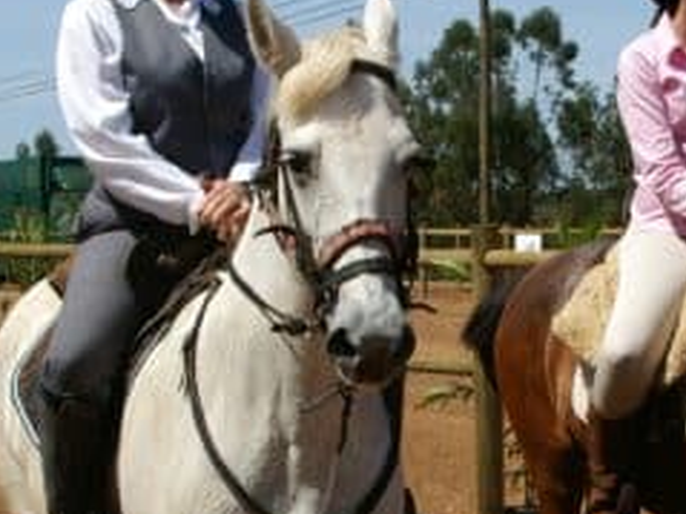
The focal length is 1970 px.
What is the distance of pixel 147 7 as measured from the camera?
14.5 feet

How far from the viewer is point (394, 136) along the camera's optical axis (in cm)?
360

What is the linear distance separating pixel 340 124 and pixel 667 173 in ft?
6.72

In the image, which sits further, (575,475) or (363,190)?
(575,475)

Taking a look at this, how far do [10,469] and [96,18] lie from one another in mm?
1456

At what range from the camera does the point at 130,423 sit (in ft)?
13.9

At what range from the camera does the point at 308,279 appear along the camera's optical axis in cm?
370

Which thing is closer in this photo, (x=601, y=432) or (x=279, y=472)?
(x=279, y=472)

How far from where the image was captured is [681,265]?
18.0 feet

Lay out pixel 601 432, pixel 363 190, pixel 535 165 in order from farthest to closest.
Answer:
pixel 535 165, pixel 601 432, pixel 363 190

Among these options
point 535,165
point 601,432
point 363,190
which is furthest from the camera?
point 535,165

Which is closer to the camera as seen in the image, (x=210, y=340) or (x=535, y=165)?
(x=210, y=340)

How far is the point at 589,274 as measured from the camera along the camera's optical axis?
5.96 meters

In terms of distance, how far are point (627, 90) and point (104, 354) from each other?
6.24 feet

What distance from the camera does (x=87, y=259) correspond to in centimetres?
456

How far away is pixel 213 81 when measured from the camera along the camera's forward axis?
14.5 ft

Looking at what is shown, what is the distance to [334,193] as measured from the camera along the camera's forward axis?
3560mm

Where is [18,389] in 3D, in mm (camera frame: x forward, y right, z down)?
(5119, -820, 338)

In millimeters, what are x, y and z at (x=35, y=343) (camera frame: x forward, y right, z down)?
(5098, -772, 220)

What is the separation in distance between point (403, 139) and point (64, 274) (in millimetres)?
1691

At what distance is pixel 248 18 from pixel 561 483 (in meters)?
2.79

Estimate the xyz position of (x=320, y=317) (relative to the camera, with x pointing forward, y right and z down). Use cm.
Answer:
(372, -4, 11)

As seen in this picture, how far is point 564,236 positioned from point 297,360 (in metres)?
10.1
